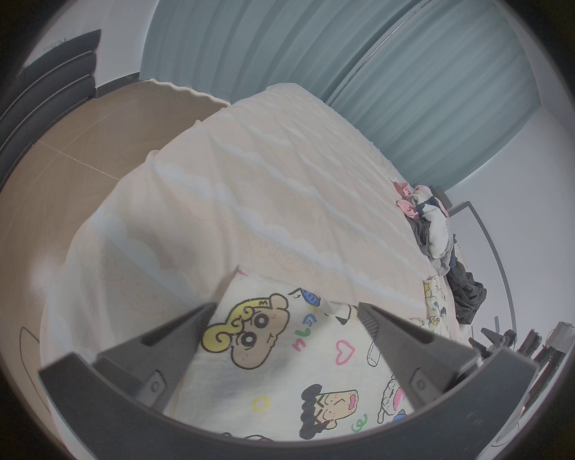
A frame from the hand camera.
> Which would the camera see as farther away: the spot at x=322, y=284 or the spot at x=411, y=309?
The spot at x=411, y=309 is further.
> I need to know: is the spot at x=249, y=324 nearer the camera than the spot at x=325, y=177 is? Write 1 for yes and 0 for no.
1
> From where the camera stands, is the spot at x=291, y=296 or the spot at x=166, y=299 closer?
The spot at x=166, y=299 is closer.
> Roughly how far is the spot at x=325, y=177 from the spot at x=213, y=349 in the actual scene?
About 244 mm, straight-line.
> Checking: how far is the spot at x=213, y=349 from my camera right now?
Maybe 68 mm.
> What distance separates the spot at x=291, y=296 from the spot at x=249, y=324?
Close to 38 mm.
